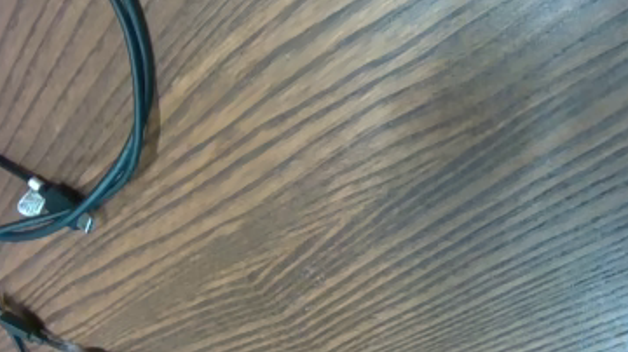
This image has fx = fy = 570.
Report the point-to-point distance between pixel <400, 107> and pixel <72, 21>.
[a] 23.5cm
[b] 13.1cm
b
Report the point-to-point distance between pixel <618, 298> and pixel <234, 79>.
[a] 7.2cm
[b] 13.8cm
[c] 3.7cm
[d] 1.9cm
b
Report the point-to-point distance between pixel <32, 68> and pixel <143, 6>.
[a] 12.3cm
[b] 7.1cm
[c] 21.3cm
b
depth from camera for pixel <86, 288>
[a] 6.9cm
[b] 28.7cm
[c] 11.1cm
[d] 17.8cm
b
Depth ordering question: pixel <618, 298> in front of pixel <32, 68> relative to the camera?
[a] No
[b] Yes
b
